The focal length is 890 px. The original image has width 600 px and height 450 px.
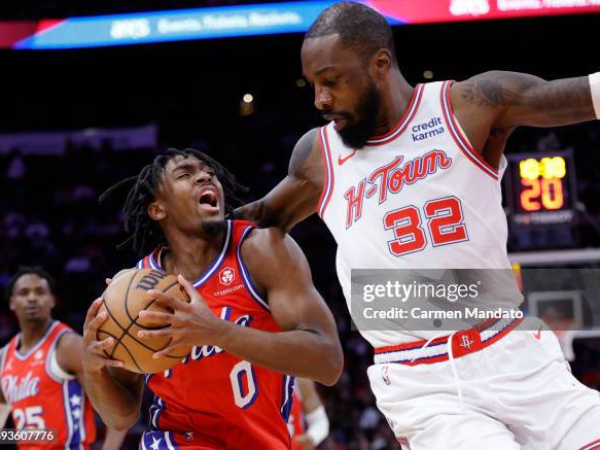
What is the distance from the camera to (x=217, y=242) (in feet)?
11.7

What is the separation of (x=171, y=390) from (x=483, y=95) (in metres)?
1.60

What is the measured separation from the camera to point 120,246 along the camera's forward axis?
388 centimetres

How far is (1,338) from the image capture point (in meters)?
12.4

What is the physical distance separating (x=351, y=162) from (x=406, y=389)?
805 millimetres

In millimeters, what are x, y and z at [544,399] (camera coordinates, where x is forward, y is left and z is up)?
(2706, -744, -528)

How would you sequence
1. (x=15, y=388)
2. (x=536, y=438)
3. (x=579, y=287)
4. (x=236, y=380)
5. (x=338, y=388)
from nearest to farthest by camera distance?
(x=536, y=438)
(x=236, y=380)
(x=15, y=388)
(x=579, y=287)
(x=338, y=388)

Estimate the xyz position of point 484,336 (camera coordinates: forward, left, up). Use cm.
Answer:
(280, -58, -35)

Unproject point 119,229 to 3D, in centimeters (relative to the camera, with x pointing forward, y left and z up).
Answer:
(1363, 276, -6)

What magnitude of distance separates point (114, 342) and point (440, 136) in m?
1.31

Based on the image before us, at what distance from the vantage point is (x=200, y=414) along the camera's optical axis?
3.39 m

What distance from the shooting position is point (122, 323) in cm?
303

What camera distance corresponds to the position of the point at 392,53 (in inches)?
125

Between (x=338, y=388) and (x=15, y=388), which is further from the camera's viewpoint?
(x=338, y=388)

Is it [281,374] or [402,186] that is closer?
[402,186]

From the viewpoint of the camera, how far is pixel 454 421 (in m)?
2.68

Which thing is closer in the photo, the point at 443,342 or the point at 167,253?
the point at 443,342

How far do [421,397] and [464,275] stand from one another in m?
0.41

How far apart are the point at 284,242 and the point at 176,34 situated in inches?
315

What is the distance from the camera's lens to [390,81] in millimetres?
3110

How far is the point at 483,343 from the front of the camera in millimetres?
2793

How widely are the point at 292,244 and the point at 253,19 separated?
779 cm

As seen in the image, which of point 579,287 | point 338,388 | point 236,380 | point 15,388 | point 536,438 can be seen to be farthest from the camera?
point 338,388
